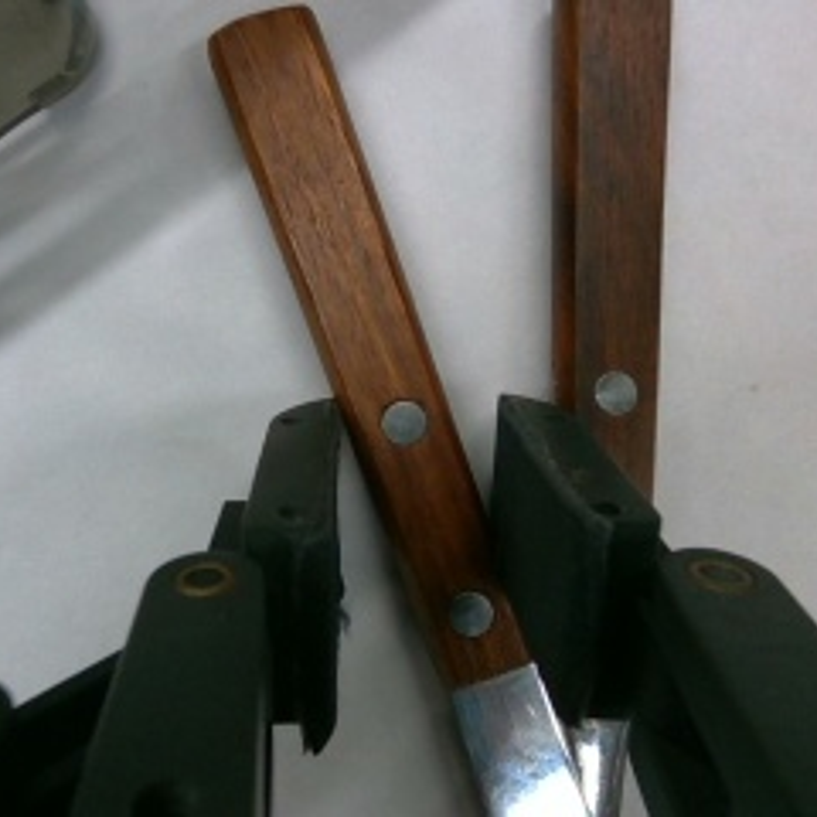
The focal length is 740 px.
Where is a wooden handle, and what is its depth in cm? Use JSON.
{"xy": [270, 52], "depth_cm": 9.0}
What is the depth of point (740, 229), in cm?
11.3
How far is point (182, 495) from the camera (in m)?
0.110
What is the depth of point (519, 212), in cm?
11.3
